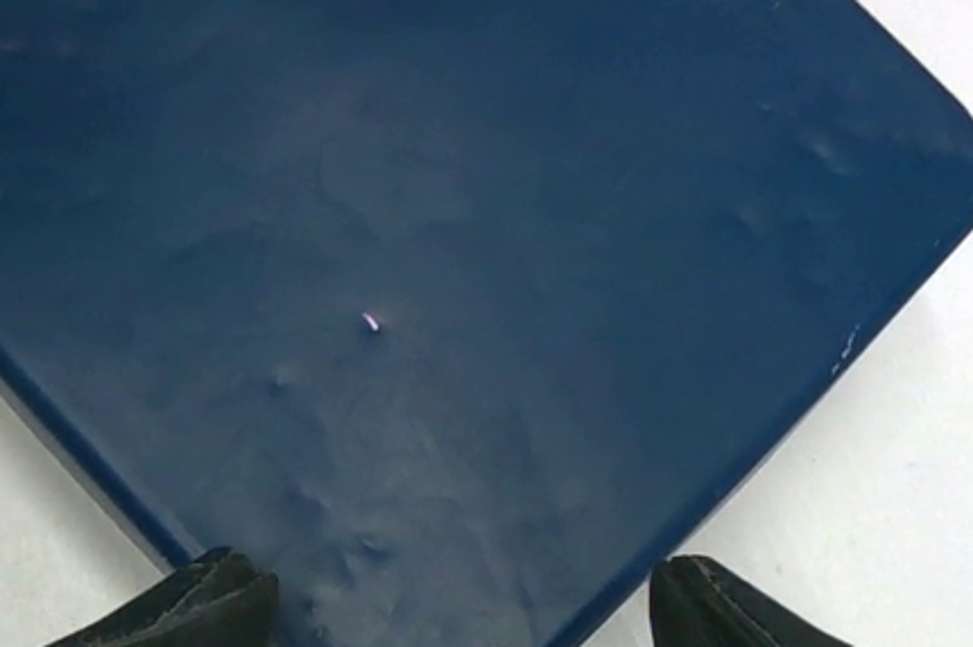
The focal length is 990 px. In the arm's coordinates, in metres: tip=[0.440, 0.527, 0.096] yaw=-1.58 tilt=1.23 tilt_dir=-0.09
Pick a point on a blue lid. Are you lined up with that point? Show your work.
Blue lid: pixel (415, 216)
Going straight down, the gripper lands at: (441, 588)
Offset right in the picture ≈ -0.007 m
Offset up in the picture ≈ 0.068 m
Picture right, in the arm's axes = (cos(yaw), sin(yaw)) = (cos(-1.58), sin(-1.58)) = (-0.009, -1.000)
Picture up, in the arm's axes = (-sin(yaw), cos(yaw)) = (1.000, -0.009)
Move = offset right × picture right + offset up × picture up = -0.007 × (-0.009, -1.000) + 0.068 × (1.000, -0.009) = (0.068, 0.006) m
Goal = tip + move = (0.440, 0.527) + (0.068, 0.006) = (0.508, 0.533) m
Length of the move = √(0.068² + 0.006²) = 0.068 m
Lined up (within 0.02 m)? 0.068 ≥ 0.02, so no
